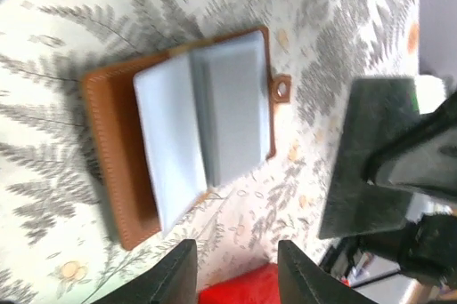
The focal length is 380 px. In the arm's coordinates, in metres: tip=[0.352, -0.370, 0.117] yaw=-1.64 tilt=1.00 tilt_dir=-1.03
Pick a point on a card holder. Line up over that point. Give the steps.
Card holder: pixel (110, 97)
Where the gripper would land: (103, 191)
Error right in the picture ≈ 0.008 m
Error up in the picture ≈ 0.049 m
Picture right, in the arm's axes = (cos(yaw), sin(yaw)) = (cos(-1.64), sin(-1.64)) = (-0.069, -0.998)
Picture up, in the arm's axes = (-sin(yaw), cos(yaw)) = (0.998, -0.069)
Move = error right × picture right + error up × picture up = 0.008 × (-0.069, -0.998) + 0.049 × (0.998, -0.069) = (0.048, -0.011) m
Goal = tip + move = (0.352, -0.370) + (0.048, -0.011) = (0.400, -0.381) m
Length of the move = √(0.048² + (-0.011)²) = 0.049 m
Lined up before the move (within 0.02 m)? 0.049 ≥ 0.02, so no
